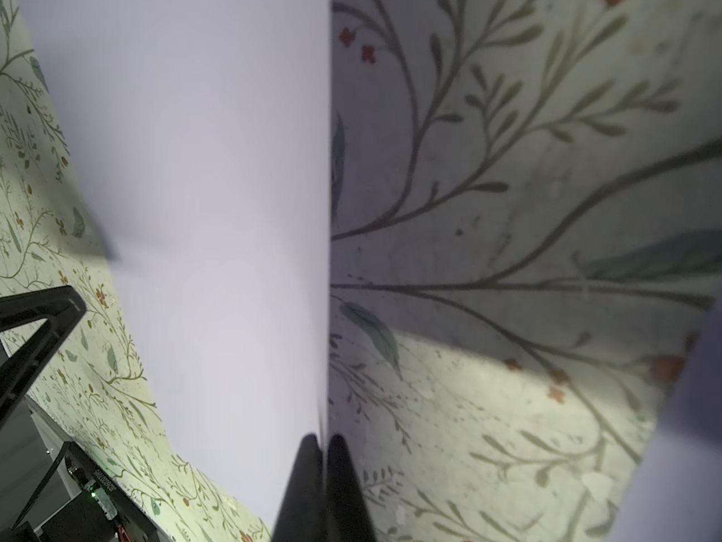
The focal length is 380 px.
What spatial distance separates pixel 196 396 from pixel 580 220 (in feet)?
0.666

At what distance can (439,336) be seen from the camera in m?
0.111

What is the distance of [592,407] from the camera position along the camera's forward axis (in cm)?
9.6

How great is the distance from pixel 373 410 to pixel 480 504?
4.2cm

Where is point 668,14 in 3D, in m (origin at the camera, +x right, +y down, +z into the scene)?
(0.049, -0.038, 0.062)

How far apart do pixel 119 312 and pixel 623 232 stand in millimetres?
253

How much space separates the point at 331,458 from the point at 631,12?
0.096 metres

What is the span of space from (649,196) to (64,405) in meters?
0.558

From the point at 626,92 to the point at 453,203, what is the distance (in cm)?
3.7

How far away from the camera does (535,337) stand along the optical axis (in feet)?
0.316

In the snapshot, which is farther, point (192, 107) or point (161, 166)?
point (161, 166)

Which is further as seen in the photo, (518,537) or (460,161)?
(518,537)

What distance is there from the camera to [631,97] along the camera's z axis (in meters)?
0.069

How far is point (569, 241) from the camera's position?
83 mm

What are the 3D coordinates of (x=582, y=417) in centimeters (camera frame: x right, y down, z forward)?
(5.3, 3.2, 9.9)

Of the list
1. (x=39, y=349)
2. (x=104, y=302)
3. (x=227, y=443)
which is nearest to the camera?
(x=39, y=349)

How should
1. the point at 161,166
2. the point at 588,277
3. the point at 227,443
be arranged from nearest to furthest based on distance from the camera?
the point at 588,277
the point at 161,166
the point at 227,443

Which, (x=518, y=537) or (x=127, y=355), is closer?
(x=518, y=537)

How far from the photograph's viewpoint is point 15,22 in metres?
0.161

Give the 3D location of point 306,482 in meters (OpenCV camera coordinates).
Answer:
(-0.011, 0.039, 0.078)

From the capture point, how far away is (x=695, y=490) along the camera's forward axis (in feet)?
0.303

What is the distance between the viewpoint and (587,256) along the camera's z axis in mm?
83

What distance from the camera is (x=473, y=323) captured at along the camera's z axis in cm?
10.3
